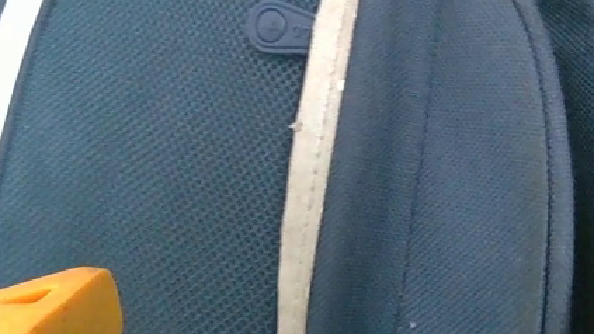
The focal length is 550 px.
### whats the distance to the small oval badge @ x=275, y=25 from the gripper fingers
about 5.7 cm

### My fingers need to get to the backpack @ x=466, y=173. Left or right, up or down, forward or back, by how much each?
right by 2.1 cm, up by 0.9 cm, forward by 2.3 cm

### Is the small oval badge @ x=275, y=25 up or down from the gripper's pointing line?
up

